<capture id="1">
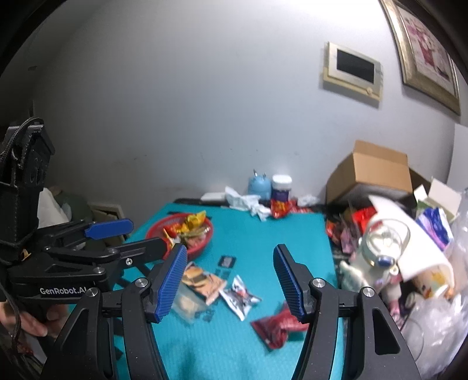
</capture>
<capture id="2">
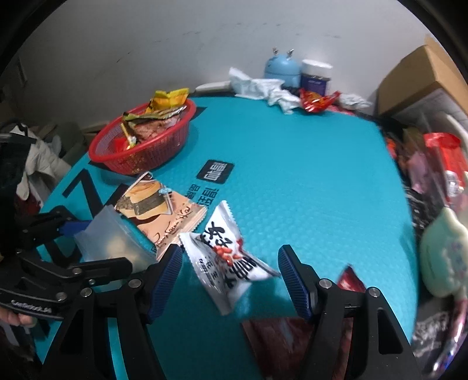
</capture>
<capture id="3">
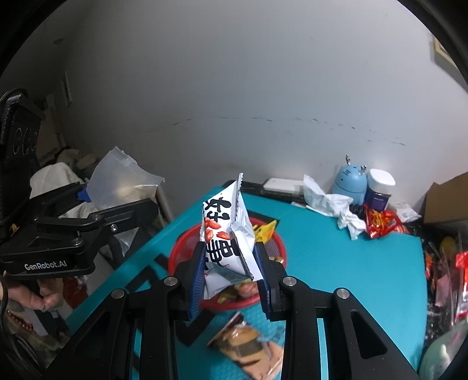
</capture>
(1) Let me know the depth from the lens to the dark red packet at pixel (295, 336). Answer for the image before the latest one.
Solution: 3.9 inches
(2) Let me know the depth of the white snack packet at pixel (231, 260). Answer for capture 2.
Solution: 4.6 inches
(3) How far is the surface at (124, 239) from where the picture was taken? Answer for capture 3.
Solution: 4.3 inches
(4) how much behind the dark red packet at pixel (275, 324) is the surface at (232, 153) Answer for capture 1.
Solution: 16.8 inches
